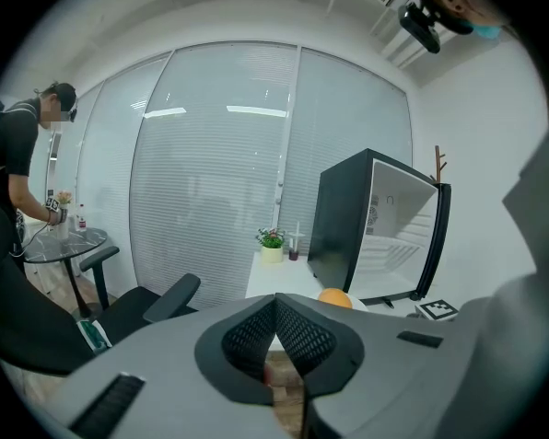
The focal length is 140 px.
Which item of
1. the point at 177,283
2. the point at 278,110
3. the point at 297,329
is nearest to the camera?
the point at 297,329

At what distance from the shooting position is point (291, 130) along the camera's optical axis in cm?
76.9

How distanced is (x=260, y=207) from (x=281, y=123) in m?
0.538

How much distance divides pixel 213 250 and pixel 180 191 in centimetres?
43.5

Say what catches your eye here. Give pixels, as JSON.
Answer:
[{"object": "fridge door", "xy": [436, 236]}]

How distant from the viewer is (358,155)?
13.64 inches

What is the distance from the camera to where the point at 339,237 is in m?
0.419

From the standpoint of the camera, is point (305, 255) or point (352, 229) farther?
point (305, 255)

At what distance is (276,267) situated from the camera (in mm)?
655

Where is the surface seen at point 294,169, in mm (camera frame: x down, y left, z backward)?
(-297, -117, -798)

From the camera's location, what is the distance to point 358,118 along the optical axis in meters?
0.774

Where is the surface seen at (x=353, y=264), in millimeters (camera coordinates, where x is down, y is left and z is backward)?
(124, -217, -340)

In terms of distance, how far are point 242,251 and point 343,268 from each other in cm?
62.7

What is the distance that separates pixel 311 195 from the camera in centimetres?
81.8

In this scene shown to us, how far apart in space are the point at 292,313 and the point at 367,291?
0.474 m

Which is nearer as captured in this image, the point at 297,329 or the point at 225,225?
the point at 297,329

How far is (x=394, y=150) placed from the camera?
2.671 ft

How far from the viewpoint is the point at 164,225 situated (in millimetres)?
803
